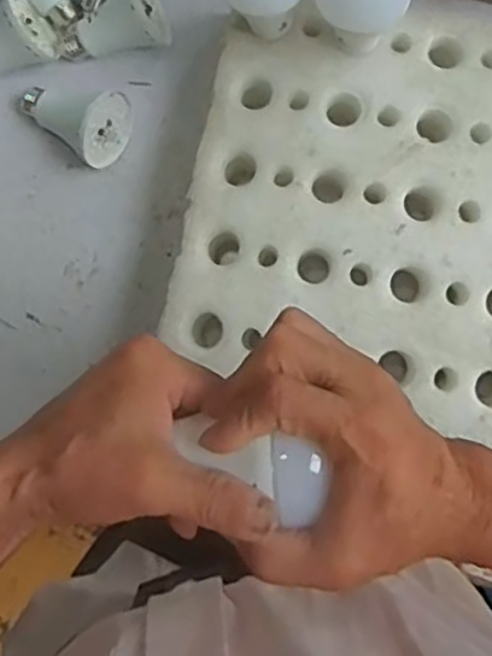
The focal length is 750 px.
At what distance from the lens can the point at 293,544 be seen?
1.090ft

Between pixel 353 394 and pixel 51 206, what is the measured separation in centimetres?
39.4

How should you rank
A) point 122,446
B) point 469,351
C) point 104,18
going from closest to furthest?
point 122,446 < point 469,351 < point 104,18

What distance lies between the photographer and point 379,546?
331 mm

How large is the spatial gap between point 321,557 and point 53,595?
207mm

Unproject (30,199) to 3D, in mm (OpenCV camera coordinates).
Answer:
(-182, -111, 632)

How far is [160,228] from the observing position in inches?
24.54

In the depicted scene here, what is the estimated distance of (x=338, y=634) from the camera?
13.36 inches

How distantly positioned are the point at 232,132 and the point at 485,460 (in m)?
0.303

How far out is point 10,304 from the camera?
633 mm

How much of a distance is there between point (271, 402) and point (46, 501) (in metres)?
0.099

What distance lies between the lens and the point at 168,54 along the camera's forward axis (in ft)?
2.088

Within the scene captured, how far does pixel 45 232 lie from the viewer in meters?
0.630

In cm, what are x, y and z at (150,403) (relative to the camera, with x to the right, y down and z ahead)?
(-4.1, 3.0, 34.0)

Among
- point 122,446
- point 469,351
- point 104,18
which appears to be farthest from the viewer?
point 104,18

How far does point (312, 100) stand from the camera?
1.808 ft

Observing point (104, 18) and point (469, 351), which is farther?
point (104, 18)

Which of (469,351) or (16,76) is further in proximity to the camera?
(16,76)

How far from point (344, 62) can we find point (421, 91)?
63mm

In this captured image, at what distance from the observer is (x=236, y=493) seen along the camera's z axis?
1.075ft

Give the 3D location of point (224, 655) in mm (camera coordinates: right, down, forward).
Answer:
(-8, 122, 323)

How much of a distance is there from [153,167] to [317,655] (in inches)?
16.30
